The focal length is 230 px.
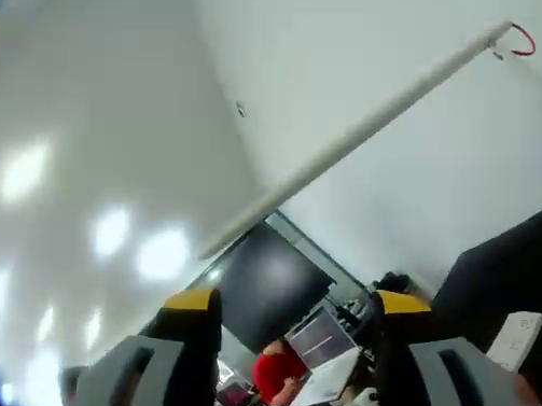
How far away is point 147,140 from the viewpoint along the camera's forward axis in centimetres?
142.2

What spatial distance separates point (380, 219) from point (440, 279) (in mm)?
543

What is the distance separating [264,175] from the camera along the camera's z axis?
88.63 inches

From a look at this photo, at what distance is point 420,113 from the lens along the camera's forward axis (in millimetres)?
496

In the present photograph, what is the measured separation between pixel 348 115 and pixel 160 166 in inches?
56.72

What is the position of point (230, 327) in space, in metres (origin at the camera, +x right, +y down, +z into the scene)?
(-0.219, 0.629, 1.016)

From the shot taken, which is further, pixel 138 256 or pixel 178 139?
pixel 138 256

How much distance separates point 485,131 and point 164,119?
5.621 ft

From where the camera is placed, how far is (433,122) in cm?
47.8

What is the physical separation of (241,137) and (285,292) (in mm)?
1516

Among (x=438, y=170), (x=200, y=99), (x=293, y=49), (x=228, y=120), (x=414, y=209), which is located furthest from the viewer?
(x=228, y=120)

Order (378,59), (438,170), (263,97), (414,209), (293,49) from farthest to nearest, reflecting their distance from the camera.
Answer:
(263,97), (414,209), (293,49), (438,170), (378,59)

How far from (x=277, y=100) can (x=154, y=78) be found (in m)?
0.844

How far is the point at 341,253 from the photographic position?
2.233 m

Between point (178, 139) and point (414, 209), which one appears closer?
point (414, 209)

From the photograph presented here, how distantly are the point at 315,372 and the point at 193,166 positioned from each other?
170.3cm

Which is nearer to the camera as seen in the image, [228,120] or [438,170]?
[438,170]

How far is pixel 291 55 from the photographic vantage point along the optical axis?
745mm

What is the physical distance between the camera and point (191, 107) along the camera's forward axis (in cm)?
149.3

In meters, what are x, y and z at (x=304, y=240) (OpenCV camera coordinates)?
(0.419, 0.482, 2.855)

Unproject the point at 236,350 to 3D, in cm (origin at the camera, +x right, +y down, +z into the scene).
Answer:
(-50.4, 194.6, 253.5)

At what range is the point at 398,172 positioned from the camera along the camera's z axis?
763mm

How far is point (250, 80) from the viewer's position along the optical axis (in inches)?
44.51
